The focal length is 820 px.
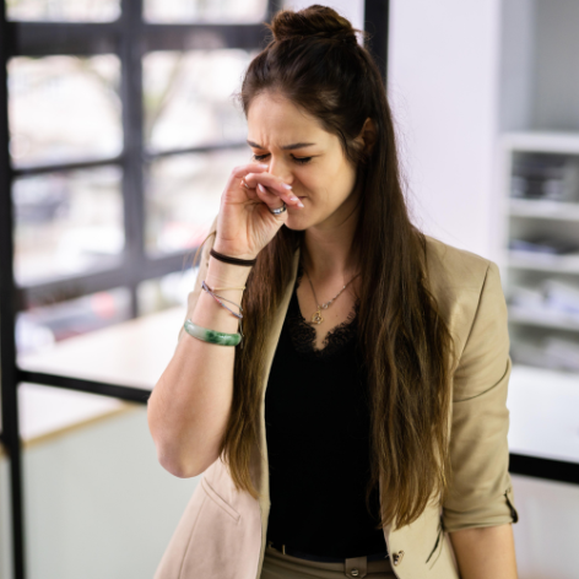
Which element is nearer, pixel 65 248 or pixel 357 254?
pixel 357 254

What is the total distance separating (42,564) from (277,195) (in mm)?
1669

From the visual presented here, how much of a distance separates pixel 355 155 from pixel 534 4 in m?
4.93

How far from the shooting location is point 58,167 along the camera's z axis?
10.5 ft

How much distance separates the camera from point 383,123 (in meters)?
1.10

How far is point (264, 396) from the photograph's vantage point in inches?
43.7

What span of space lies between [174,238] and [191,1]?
1062 millimetres

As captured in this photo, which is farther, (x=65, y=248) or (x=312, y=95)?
(x=65, y=248)

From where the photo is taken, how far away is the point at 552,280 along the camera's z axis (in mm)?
5295

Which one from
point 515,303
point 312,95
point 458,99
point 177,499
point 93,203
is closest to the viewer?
point 312,95

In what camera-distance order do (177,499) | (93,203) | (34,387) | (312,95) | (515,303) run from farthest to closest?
1. (515,303)
2. (93,203)
3. (34,387)
4. (177,499)
5. (312,95)

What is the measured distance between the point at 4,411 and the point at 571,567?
1430mm

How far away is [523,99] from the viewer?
18.1 feet

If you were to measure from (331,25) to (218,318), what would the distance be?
0.41m

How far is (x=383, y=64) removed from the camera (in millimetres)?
1475

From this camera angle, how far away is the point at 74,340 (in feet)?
10.5

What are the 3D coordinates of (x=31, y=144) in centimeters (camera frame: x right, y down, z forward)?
(-98, -55, 311)

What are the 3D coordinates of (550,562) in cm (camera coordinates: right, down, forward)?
(57, 59, 179)

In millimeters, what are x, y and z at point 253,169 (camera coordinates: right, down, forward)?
(-47, -154, 1054)

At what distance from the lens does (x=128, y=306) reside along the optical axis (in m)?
3.47

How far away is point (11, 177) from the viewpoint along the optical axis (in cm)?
201

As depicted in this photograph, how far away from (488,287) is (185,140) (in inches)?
109

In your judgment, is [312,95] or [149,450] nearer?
[312,95]
